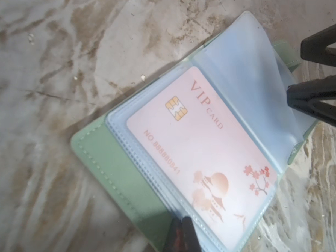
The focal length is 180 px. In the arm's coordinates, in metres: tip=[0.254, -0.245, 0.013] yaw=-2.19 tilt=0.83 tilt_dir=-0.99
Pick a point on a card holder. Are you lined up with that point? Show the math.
Card holder: pixel (104, 156)
Going straight down, the gripper lands at: (174, 229)
Offset right in the picture ≈ -0.039 m
Offset up in the picture ≈ 0.034 m
Picture right, in the arm's axes = (cos(yaw), sin(yaw)) = (cos(-2.19), sin(-2.19)) = (-0.580, -0.814)
Picture up, in the arm's axes = (-sin(yaw), cos(yaw)) = (0.814, -0.580)
Move = offset right × picture right + offset up × picture up = -0.039 × (-0.580, -0.814) + 0.034 × (0.814, -0.580) = (0.050, 0.012) m
New position = tip + move = (0.254, -0.245) + (0.050, 0.012) = (0.304, -0.233) m
Length of the move = √(0.050² + 0.012²) = 0.051 m
Lined up (within 0.02 m)? 0.051 ≥ 0.02, so no
